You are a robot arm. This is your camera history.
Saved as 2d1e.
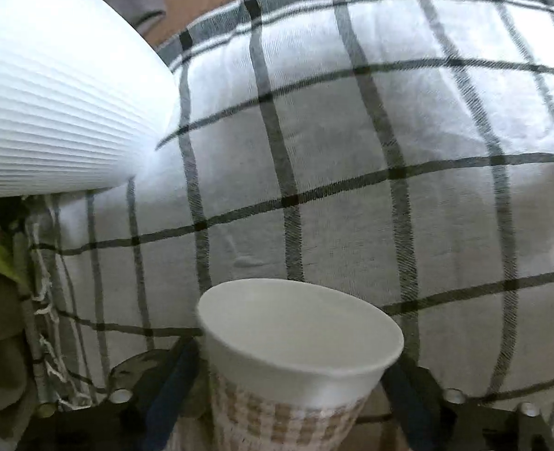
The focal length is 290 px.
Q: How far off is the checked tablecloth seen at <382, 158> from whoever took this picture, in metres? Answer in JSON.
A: {"answer_m": 0.125}
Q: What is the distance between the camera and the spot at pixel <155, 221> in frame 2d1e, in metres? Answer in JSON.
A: {"answer_m": 0.170}
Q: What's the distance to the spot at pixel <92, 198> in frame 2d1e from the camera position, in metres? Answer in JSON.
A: {"answer_m": 0.198}
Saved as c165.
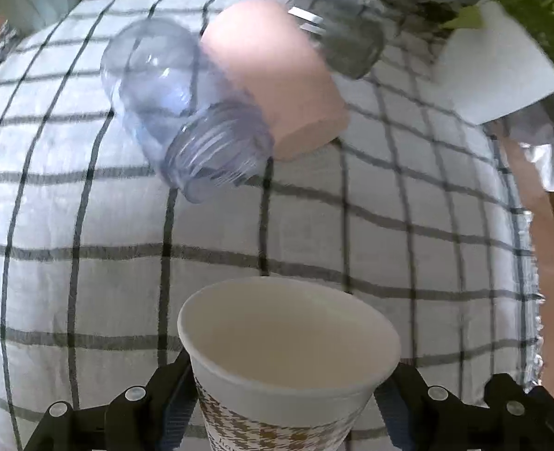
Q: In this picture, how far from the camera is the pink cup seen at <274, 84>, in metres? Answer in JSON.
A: {"answer_m": 0.148}
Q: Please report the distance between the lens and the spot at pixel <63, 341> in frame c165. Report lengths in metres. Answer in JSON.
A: {"answer_m": 0.126}
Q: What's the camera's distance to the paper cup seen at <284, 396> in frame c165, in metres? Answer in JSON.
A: {"answer_m": 0.057}
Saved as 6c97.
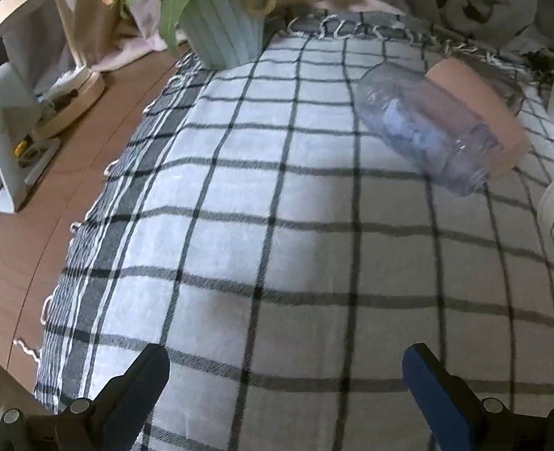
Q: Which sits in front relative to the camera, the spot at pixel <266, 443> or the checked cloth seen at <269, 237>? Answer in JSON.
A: {"answer": "spot at pixel <266, 443>"}
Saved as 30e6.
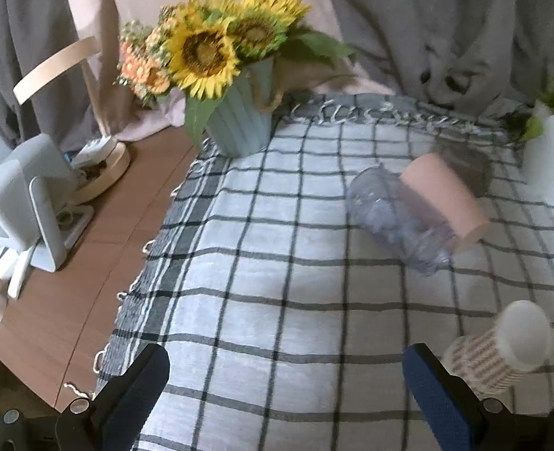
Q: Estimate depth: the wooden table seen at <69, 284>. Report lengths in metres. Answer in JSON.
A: {"answer_m": 0.340}
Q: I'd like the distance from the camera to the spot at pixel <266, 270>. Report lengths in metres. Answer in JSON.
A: {"answer_m": 0.304}
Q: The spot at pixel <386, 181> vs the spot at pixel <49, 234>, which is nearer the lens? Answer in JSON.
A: {"answer": "spot at pixel <386, 181>"}
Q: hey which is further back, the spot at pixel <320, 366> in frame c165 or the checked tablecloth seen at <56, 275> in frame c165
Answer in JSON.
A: {"answer": "checked tablecloth seen at <56, 275> in frame c165"}
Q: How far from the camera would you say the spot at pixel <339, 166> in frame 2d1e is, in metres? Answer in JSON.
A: {"answer_m": 0.132}
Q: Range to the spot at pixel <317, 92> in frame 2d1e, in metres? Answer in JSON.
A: {"answer_m": 0.138}
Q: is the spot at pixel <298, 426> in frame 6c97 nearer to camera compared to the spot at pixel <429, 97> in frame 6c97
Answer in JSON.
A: {"answer": true}
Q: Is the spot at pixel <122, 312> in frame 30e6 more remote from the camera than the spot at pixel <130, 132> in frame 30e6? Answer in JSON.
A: {"answer": false}
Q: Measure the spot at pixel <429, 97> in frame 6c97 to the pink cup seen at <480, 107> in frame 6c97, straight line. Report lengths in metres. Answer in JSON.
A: {"answer_m": 0.056}
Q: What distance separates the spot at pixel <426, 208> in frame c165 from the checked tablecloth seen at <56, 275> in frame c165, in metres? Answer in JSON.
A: {"answer_m": 0.282}
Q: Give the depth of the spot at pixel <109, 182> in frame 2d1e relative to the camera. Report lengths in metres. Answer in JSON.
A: {"answer_m": 0.178}
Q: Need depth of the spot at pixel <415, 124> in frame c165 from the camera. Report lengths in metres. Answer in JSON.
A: {"answer_m": 0.256}
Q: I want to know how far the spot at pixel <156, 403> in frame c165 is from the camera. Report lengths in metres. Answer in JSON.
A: {"answer_m": 0.067}
